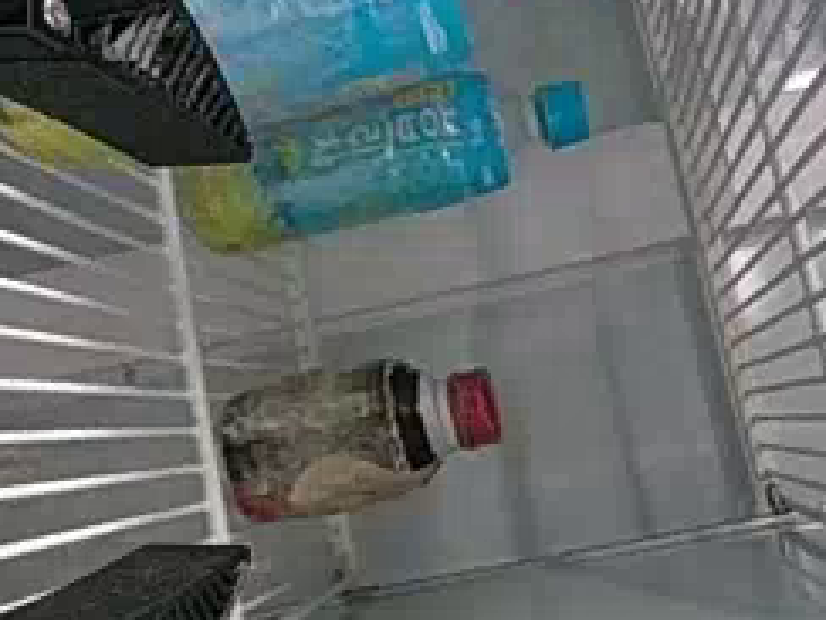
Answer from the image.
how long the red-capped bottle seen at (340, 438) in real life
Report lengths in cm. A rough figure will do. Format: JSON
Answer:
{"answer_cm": 13}
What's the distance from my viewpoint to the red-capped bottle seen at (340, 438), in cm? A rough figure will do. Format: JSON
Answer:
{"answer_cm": 33}
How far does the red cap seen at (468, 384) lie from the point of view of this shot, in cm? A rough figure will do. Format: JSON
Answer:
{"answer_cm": 34}
